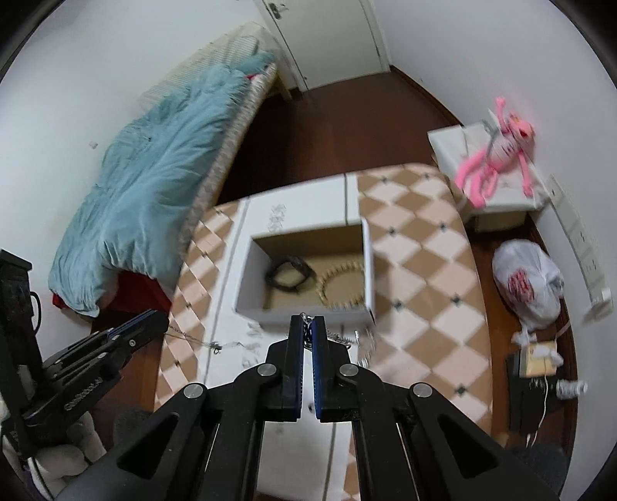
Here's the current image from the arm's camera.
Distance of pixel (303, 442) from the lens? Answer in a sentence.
The depth of pixel (303, 442) is 251 mm.

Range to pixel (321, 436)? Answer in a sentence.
The camera sees pixel (321, 436) at a depth of 249 mm.

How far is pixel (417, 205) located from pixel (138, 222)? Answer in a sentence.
The actual distance between pixel (417, 205) and pixel (138, 222) is close to 608 mm.

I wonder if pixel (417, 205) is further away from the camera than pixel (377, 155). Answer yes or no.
No

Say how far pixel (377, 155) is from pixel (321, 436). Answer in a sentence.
A string stretched from pixel (377, 155) to pixel (321, 436) would measure 1220 mm.

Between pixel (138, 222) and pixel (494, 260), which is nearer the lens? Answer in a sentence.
Between pixel (494, 260) and pixel (138, 222), the lens is nearest to pixel (138, 222).

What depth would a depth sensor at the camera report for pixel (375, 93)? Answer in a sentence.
In camera coordinates, pixel (375, 93) has a depth of 1492 mm.

